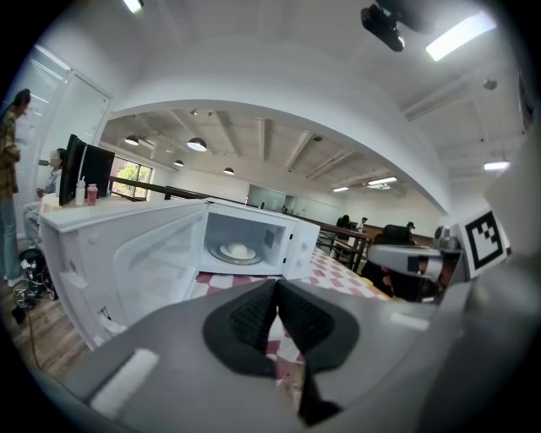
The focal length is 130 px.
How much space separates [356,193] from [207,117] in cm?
650.8

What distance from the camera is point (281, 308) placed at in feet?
0.311

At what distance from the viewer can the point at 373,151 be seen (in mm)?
1456

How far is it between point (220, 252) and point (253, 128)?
4211mm

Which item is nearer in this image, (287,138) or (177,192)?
(177,192)

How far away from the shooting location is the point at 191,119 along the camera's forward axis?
2872mm

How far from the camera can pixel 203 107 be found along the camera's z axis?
1265 millimetres

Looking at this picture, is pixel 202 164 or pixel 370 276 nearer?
pixel 370 276

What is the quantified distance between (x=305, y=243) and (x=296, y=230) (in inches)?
2.66

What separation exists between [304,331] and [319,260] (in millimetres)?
859

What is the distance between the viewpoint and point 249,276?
47.8 cm

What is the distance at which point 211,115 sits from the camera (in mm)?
2683

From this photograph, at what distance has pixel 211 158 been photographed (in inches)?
182.86

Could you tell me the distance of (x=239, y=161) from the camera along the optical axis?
4.874 metres

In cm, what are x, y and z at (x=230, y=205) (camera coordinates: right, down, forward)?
(-13.3, -3.3, 39.4)

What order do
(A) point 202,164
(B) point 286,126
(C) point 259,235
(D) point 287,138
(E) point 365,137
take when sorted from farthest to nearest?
(A) point 202,164 → (D) point 287,138 → (B) point 286,126 → (E) point 365,137 → (C) point 259,235

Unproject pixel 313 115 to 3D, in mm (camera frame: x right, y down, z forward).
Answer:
(496, -1223, 1269)

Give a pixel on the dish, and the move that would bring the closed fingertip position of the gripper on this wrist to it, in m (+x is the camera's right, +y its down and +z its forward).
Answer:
[238,251], offset (-0.146, 0.093, 0.399)
